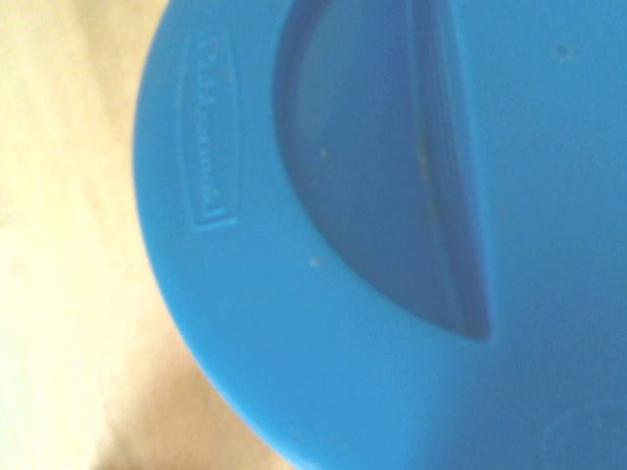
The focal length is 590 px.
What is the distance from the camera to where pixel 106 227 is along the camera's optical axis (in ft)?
1.145

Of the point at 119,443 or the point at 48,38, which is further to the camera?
the point at 119,443

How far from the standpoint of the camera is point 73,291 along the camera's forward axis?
36.0 centimetres

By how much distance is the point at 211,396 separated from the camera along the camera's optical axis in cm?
42.7

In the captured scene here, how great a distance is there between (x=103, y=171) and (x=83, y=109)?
3.6 cm

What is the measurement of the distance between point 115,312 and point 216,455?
15.7 centimetres

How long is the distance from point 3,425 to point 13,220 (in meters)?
0.152

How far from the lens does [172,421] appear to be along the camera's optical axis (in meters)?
0.428

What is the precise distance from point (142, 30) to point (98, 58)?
0.026 metres

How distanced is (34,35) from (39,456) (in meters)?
0.283

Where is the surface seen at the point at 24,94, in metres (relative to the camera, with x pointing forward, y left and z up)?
(0.303, 0.146, 0.068)

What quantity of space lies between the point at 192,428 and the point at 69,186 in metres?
0.204

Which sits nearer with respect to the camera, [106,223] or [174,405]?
[106,223]

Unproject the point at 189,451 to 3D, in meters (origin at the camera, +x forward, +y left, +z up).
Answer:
(0.449, 0.094, -0.167)

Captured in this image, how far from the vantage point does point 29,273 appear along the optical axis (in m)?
0.349

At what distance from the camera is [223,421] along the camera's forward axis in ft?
1.449

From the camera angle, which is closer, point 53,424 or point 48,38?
point 48,38

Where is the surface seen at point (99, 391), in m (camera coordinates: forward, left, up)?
(0.395, 0.142, -0.106)

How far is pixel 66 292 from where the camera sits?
1.178 ft

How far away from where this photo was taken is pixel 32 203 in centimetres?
33.1

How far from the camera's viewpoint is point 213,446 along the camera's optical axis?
0.453m
